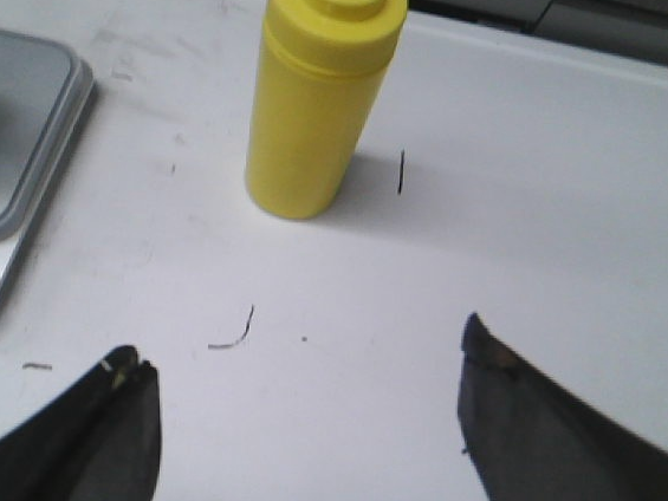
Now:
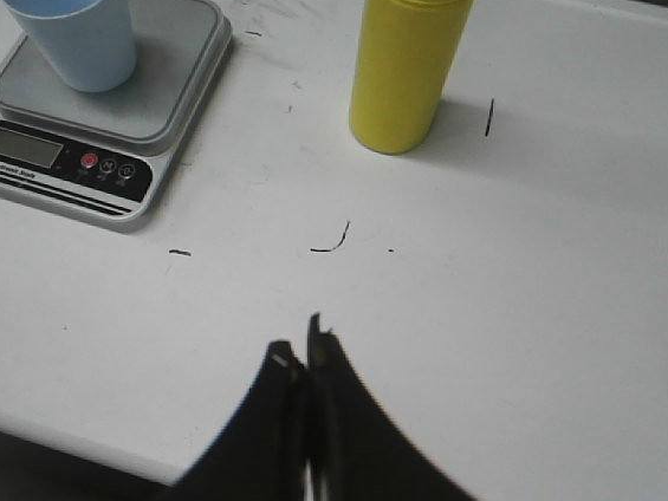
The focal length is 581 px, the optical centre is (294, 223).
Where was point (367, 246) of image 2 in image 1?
[273, 338]
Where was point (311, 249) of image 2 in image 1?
[209, 346]
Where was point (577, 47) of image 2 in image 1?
[481, 90]
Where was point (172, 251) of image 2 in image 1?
[26, 365]
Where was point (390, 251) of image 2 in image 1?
[303, 339]
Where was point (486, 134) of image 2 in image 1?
[399, 191]
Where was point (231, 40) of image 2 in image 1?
[93, 87]
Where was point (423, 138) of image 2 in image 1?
[332, 202]
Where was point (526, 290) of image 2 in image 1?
[453, 376]
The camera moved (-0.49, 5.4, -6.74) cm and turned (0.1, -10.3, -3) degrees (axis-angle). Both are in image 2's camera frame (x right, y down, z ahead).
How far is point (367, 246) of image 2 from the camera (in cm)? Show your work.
Same point in image 1: (273, 338)
Lens distortion: small
Without the rotation = (273, 338) rotated by (-0.1, 10.3, 3) degrees = (372, 342)
Shift in y = 342 − 246 = 96 px
Pixels from centre = 342 − 223 = 119 px
Depth = (focal length × move down − pixels from centre × move ahead) ÷ shift = (581 × 5.4 − 119 × (-6.74)) ÷ 96 = (3137.4 − (-802.06)) ÷ 96 = 3939.46 ÷ 96 = 41.0 cm
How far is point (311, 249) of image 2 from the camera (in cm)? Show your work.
Same point in image 1: (209, 346)
Lens distortion: small
Without the rotation = (209, 346) rotated by (-0.1, 10.3, 3) degrees = (308, 344)
Shift in y = 344 − 249 = 95 px
Pixels from centre = 344 − 223 = 121 px
Depth = (focal length × move down − pixels from centre × move ahead) ÷ shift = (581 × 5.4 − 121 × (-6.74)) ÷ 95 = (3137.4 − (-815.54)) ÷ 95 = 3952.94 ÷ 95 = 41.6 cm
